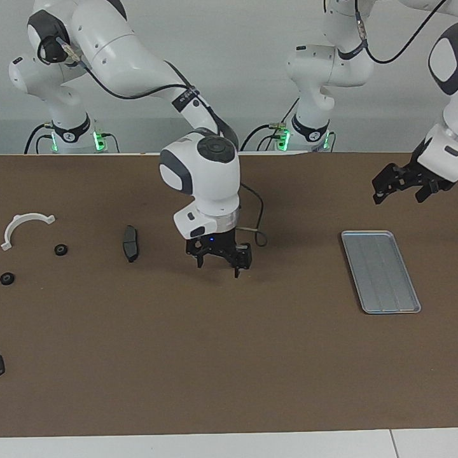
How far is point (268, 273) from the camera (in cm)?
99.6
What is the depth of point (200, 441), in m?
0.774
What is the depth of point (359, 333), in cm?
90.6
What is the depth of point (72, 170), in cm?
120.3
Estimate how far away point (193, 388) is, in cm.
82.8
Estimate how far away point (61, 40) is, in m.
0.779
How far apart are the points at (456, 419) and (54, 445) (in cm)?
81.7
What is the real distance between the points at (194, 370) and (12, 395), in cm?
38.3
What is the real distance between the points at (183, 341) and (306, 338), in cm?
28.3
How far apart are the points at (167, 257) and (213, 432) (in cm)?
42.3
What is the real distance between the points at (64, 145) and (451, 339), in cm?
124.5
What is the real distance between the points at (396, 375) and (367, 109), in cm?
146.0
